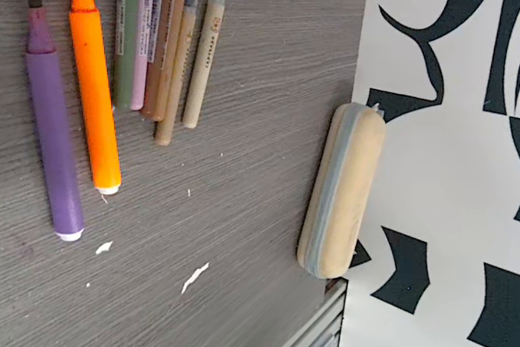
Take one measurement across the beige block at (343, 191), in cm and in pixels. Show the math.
True size ≈ 5.9 cm
Opposite edges: (313, 183), (367, 198)
Apparent size = sqrt((367 - 313)^2 + (198 - 183)^2) = 56 px
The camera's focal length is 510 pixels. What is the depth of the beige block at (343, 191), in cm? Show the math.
Depth = focal length * true size / apparent size = 510 * 5.9 / 56 = 53.7 cm
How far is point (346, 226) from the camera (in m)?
0.541
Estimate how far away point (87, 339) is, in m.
0.325
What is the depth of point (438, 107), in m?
0.612
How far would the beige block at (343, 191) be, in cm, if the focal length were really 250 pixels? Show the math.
Depth = focal length * true size / apparent size = 250 * 5.9 / 56 = 26.3 cm
